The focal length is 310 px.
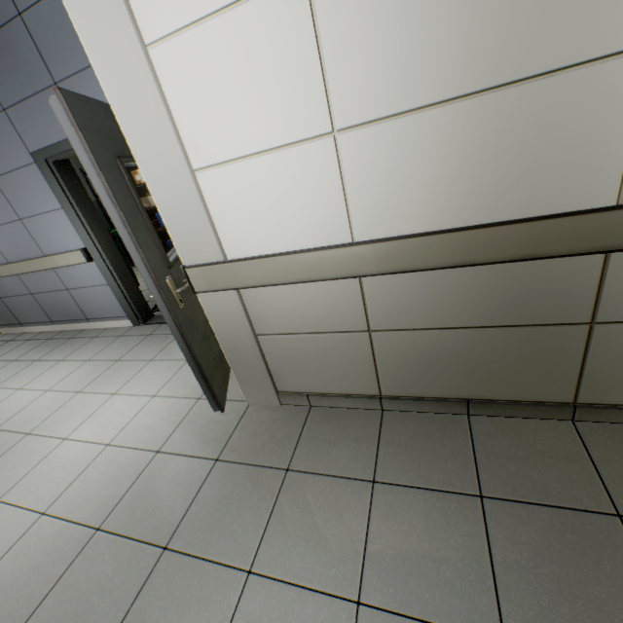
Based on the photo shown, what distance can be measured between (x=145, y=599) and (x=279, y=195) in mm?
1964

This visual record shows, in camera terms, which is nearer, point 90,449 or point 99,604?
point 99,604

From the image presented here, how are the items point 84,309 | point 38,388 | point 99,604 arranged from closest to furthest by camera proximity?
point 99,604 < point 38,388 < point 84,309

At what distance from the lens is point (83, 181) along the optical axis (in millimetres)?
6973

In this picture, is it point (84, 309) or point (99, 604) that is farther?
point (84, 309)

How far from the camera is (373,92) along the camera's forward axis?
3.91 feet

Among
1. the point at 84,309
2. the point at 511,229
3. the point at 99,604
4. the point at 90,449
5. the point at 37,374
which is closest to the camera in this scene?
the point at 511,229

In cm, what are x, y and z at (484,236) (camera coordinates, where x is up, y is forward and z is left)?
(31, 129, -72)

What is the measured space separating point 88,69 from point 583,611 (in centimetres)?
454

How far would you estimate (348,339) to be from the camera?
6.02 feet

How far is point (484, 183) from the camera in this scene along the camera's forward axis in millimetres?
1241

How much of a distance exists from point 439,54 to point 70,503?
9.89ft

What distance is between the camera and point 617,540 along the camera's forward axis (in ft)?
3.97

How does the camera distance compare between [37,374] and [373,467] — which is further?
[37,374]

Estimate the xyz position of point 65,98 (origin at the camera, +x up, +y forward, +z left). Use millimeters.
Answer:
(966, 1414, 1116)

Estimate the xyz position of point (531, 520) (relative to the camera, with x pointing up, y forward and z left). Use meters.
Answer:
(-0.89, 1.33, -0.94)

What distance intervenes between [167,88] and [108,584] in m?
2.35

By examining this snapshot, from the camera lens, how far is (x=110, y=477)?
208cm

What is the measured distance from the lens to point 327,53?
117cm

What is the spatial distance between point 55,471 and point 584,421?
3384 mm

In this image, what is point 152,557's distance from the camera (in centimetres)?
157

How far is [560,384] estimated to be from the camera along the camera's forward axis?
62.9 inches

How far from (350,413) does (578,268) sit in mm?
1433
